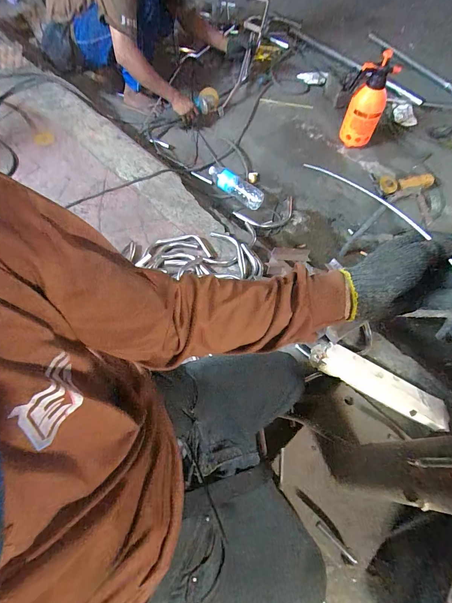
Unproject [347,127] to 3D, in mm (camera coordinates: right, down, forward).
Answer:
(516, -737, 1312)

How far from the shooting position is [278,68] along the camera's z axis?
1587mm

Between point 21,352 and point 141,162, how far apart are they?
1146 mm

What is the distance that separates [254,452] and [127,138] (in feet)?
4.208

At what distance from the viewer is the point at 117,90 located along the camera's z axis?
1515mm

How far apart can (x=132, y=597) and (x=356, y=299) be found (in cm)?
44.1

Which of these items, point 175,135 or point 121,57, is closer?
point 121,57

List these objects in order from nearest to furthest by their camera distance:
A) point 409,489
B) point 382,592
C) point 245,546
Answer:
point 409,489 < point 245,546 < point 382,592

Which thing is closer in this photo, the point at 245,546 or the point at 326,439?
the point at 245,546

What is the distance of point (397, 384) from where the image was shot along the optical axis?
0.731 meters

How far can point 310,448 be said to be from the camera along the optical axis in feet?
2.047

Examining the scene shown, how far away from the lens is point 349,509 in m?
0.597

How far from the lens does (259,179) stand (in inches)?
52.75

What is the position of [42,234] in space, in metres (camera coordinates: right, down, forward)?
(-0.125, -0.045, 0.205)

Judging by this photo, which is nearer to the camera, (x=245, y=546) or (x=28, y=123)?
(x=245, y=546)

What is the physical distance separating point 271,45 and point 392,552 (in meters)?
2.316

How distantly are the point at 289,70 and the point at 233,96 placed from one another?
0.315 m

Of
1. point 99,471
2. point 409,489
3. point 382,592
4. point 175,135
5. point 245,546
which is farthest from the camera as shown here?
point 175,135

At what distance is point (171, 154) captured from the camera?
1409 mm

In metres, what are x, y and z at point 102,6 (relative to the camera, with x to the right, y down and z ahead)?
(-0.453, -1.078, 1.146)

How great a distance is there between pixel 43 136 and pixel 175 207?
57.1 cm

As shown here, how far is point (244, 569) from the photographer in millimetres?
433

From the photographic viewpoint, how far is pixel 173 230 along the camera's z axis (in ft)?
3.337
